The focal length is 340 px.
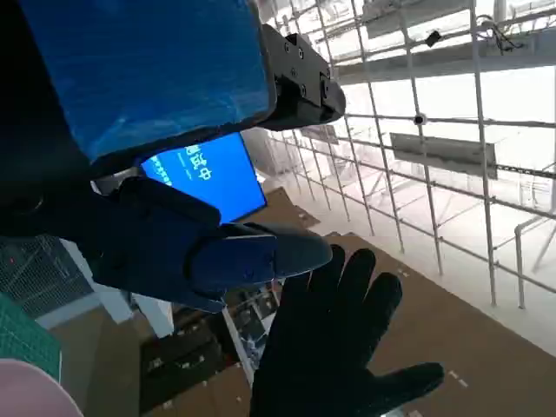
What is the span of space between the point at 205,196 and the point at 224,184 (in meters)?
0.076

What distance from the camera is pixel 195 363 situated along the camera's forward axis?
2.489 meters

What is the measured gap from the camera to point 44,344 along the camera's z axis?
0.458 meters

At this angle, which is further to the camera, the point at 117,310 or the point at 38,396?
the point at 117,310

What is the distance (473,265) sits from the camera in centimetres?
313.5

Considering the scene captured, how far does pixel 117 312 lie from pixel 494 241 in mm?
3072

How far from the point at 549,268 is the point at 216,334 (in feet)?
8.641

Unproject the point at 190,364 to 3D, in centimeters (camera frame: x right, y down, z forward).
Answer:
(-63.2, 112.8, 248.6)

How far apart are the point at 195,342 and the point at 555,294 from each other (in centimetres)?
278.2

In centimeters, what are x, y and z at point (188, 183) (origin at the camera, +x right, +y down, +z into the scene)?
(-28.7, -8.7, 110.4)

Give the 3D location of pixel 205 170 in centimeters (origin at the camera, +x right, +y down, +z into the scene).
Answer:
(-23.4, -13.1, 111.8)

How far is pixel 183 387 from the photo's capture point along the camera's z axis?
230.7cm

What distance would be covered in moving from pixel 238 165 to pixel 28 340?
823 mm

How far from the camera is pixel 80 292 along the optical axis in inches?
45.86

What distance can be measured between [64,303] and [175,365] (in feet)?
5.172

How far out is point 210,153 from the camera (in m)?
1.109

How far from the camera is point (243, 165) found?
1175mm

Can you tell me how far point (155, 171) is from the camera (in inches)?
41.54

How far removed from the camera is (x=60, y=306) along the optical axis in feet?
3.750
